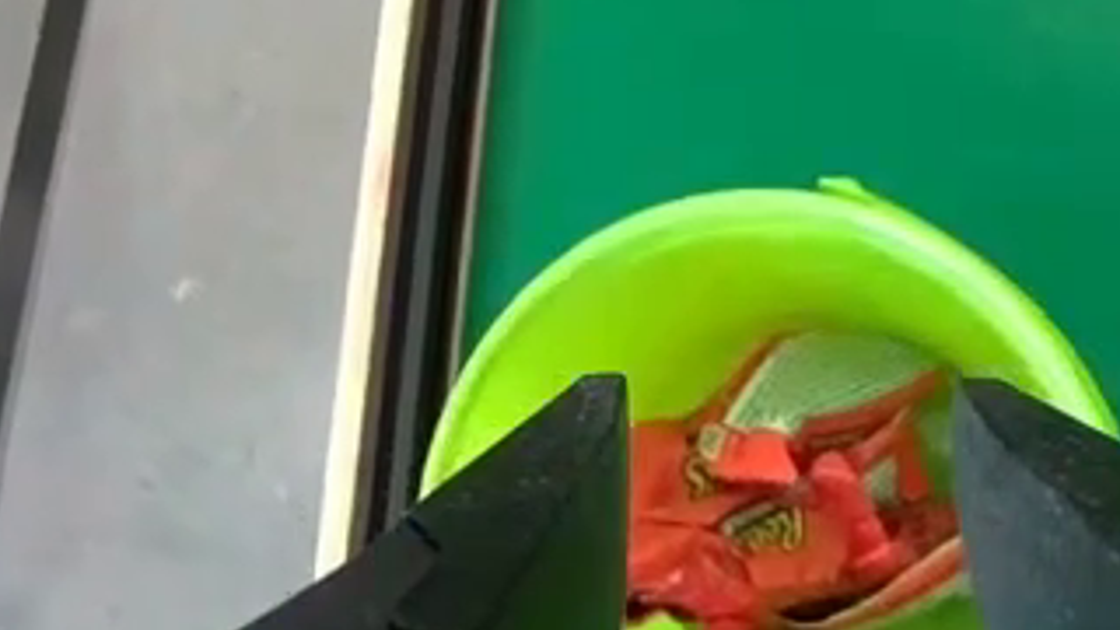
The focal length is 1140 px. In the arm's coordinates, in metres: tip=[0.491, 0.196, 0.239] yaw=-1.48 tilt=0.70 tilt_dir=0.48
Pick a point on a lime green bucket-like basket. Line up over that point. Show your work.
Lime green bucket-like basket: at (733, 267)
Where the gripper would land: (980, 517)
Error right in the image: about -0.046 m
Error up in the image: about 0.054 m
Image right, in the arm's axes = (cos(yaw), sin(yaw)) = (cos(-1.48), sin(-1.48)) = (0.091, -0.996)
Image up, in the arm's axes = (-sin(yaw), cos(yaw)) = (0.996, 0.091)
Move = error right * image right + error up * image up = -0.046 * (0.091, -0.996) + 0.054 * (0.996, 0.091) = (0.050, 0.051) m
Goal = tip + move = (0.491, 0.196) + (0.050, 0.051) = (0.541, 0.247) m
Distance to move = sqrt(0.050^2 + 0.051^2) = 0.071 m
Lined up already (within 0.02 m)? 0.071 >= 0.02, so no
